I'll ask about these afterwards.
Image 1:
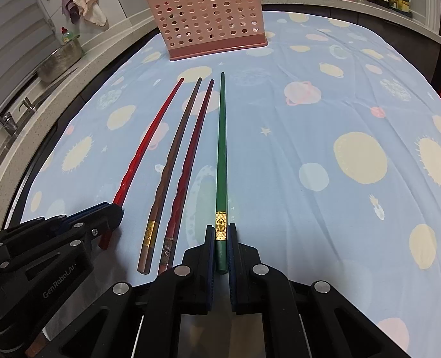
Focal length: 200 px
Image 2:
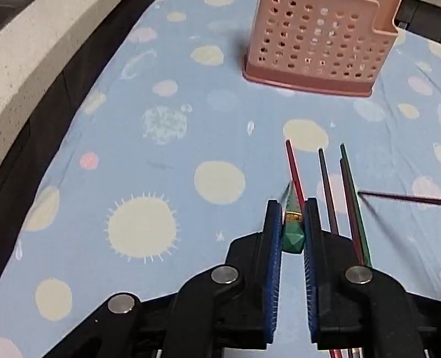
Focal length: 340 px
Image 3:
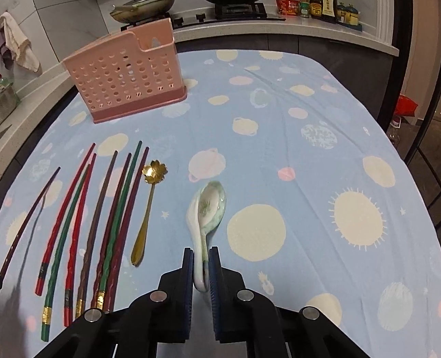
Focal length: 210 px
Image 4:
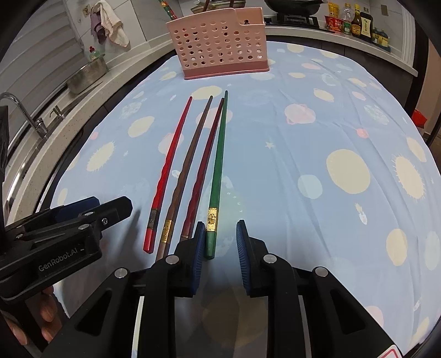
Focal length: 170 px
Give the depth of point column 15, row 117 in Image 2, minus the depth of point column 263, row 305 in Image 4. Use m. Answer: 0.207 m
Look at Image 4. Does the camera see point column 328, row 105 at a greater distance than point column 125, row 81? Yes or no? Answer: no
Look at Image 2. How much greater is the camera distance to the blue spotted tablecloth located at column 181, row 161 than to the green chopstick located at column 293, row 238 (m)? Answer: about 0.217 m
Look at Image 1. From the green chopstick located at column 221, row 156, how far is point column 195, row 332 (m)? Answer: about 0.130 m
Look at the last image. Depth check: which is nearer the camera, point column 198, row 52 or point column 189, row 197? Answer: point column 189, row 197
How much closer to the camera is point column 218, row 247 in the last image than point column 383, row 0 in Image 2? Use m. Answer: 0.238 m
